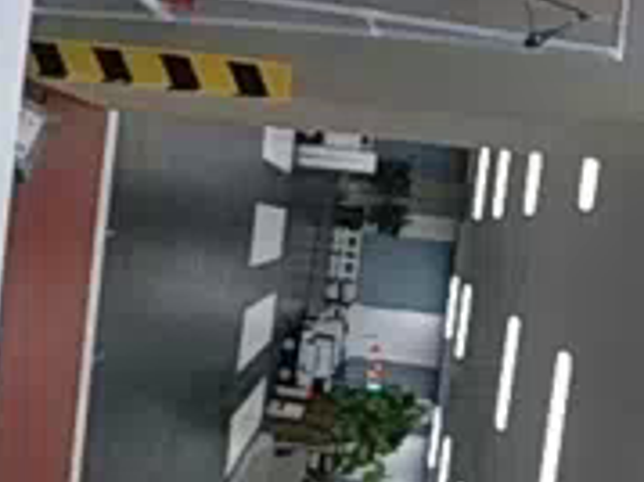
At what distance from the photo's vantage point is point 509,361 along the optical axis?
8470mm

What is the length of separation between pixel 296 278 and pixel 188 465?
5008 millimetres

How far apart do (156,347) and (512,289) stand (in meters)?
5.777

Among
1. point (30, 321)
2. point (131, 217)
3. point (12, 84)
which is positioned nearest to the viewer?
point (12, 84)

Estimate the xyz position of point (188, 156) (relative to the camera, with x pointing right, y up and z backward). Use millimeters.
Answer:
(-738, 466, -4288)

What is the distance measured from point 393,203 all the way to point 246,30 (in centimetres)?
1032.6

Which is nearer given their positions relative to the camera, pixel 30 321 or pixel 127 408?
pixel 30 321

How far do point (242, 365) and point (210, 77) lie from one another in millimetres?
5038

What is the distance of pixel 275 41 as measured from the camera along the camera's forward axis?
206.7 cm

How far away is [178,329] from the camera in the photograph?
4455 mm

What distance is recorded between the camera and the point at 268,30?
6.781 feet

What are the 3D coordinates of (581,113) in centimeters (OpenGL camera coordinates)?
(65.4, 32.4, -200.3)

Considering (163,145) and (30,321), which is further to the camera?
(163,145)

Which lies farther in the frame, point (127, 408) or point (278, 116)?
point (127, 408)

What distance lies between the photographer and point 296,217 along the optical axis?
9318mm

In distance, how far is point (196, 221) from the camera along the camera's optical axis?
4629mm

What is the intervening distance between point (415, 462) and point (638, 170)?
709.0 cm

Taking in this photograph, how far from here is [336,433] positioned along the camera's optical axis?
898.5 centimetres

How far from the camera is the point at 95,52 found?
2.103m

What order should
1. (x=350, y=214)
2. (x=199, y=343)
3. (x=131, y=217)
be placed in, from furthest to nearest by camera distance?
1. (x=350, y=214)
2. (x=199, y=343)
3. (x=131, y=217)

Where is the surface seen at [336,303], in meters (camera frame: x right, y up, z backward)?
(0.212, -0.993, -12.288)

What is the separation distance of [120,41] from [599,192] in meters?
4.713

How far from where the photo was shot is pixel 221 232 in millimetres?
5354
